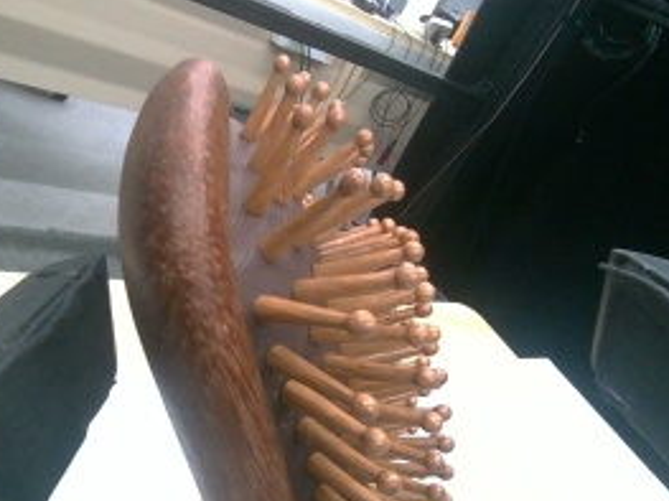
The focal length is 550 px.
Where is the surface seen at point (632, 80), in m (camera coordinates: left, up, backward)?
(-0.665, 0.383, -1.273)

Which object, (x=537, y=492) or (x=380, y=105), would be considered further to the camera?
(x=380, y=105)

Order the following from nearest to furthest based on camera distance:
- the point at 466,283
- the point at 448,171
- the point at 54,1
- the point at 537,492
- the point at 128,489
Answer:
1. the point at 128,489
2. the point at 537,492
3. the point at 54,1
4. the point at 448,171
5. the point at 466,283

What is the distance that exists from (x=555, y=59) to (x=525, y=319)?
0.615 m

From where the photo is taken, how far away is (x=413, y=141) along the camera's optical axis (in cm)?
138.1

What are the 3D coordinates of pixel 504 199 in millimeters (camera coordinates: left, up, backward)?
(-436, 132, -1451)

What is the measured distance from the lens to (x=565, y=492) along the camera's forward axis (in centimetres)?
39.3

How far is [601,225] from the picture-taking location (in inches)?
51.05

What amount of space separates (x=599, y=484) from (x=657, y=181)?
0.987m

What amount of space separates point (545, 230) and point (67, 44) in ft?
3.897

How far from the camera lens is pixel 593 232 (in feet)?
4.290

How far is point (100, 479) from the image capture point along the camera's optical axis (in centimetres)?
23.8

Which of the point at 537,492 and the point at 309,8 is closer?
the point at 537,492

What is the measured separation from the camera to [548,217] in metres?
1.398

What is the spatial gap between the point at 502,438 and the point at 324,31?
83.4 centimetres

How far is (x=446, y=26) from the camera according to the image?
1.565 meters

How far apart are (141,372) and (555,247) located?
125.3 cm

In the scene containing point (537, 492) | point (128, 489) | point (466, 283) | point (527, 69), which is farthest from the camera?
point (466, 283)

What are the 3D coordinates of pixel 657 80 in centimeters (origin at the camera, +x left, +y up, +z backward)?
(-69.4, 36.8, -122.6)

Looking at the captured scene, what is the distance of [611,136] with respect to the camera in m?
1.301

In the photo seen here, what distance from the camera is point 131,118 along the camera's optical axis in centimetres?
197.0

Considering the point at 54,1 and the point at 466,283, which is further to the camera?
the point at 466,283
